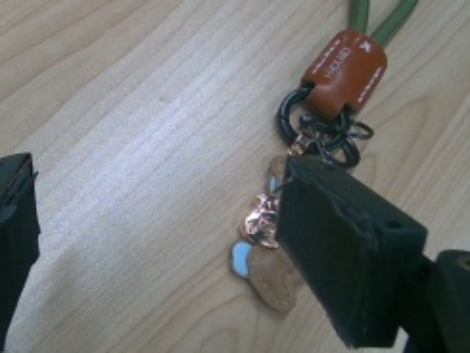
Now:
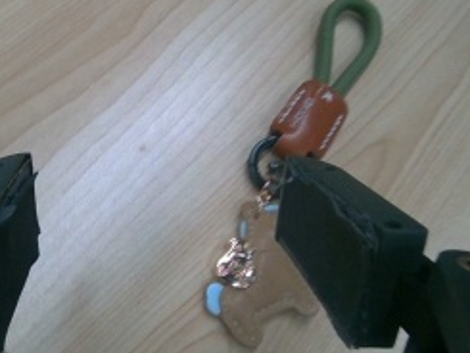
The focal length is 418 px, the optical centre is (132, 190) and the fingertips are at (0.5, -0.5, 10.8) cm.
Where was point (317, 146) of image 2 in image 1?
[355, 99]
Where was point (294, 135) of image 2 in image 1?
[329, 86]
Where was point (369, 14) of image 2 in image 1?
out of view
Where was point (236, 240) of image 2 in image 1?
[266, 196]
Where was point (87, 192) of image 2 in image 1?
[100, 142]
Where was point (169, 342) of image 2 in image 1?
[191, 305]
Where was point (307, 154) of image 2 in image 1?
[343, 107]
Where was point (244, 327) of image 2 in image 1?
[274, 290]
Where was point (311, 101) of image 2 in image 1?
[347, 51]
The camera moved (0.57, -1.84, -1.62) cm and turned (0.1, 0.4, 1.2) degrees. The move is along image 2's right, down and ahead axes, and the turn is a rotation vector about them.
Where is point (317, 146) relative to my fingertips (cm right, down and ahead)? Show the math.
Same point in image 1: (355, 99)
Lens distortion: small
With the camera's turn undone = (355, 99) rotated by (-0.1, -0.4, -1.2) degrees = (349, 95)
Disparity in y = 95 - 146 = -51 px
Pixels from centre = 95 - 190 = -95 px
Depth = (focal length × move down - pixels from centre × move ahead) / disparity = (418 × (-1.84) - (-95) × (-1.62)) / (-51) = (-769.12 - 153.9) / (-51) = -923.02 / (-51) = 18.1 cm
Right of the camera = (x - centre x) × depth / focal length = (317 - 132) × 18.1 / 418 = 8.0 cm
Down from the camera = (y - centre y) × depth / focal length = (146 - 190) × 18.1 / 418 = -1.9 cm
From the fingertips = (right, down, depth) - fingertips = (8.0, -1.9, 18.1) - (0.5, -0.5, 10.8) = (7.5, -1.4, 7.3) cm
Between the fingers? no
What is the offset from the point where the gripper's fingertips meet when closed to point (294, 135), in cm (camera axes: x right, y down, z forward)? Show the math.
Same point in image 1: (329, 86)
Lens distortion: small
With the camera's turn undone = (329, 86) rotated by (-0.1, -0.4, -1.2) degrees = (323, 83)
Disparity in y = 83 - 135 = -52 px
Pixels from centre = 83 - 190 = -107 px
Depth = (focal length × move down - pixels from centre × move ahead) / disparity = (418 × (-1.84) - (-107) × (-1.62)) / (-52) = (-769.12 - 173.34) / (-52) = -942.46 / (-52) = 18.1 cm
Right of the camera = (x - centre x) × depth / focal length = (294 - 132) × 18.1 / 418 = 7.0 cm
Down from the camera = (y - centre y) × depth / focal length = (135 - 190) × 18.1 / 418 = -2.4 cm
From the fingertips = (right, down, depth) - fingertips = (7.0, -2.4, 18.1) - (0.5, -0.5, 10.8) = (6.5, -1.9, 7.3) cm
Between the fingers? no
